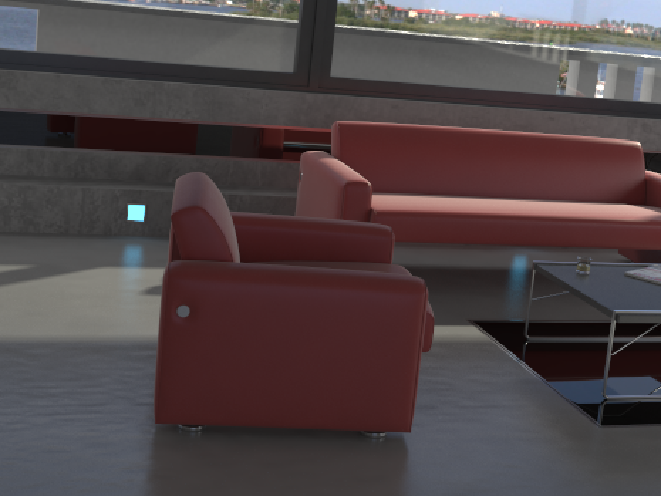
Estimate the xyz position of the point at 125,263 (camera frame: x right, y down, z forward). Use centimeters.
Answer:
(-119, 9, 761)

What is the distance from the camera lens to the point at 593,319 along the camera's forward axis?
7.32 m

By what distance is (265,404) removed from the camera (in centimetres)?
509

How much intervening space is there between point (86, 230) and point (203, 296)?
136 inches

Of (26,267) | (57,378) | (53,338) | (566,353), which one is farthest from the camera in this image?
(26,267)

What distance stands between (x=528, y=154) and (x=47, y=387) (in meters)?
3.97

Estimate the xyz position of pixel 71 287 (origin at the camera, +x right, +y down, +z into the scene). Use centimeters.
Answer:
(-137, 21, 701)

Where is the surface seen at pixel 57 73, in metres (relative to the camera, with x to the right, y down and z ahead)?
(-1.74, -1.13, 8.32)

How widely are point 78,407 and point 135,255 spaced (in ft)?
8.52

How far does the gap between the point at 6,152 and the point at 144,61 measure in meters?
1.04

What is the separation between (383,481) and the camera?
4800mm

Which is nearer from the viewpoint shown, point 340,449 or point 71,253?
point 340,449

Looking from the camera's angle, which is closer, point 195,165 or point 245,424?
point 245,424

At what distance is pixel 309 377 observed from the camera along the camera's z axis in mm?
5076

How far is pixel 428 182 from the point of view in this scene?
26.7 feet

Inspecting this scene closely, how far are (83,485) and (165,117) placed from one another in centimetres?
428

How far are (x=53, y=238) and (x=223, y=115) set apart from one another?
139cm

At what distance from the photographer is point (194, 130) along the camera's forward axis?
857 centimetres

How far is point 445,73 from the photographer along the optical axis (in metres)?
9.09

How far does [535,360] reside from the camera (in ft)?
21.1

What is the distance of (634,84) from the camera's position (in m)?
9.51

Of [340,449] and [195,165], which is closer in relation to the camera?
[340,449]

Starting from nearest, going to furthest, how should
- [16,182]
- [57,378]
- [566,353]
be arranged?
[57,378] → [566,353] → [16,182]
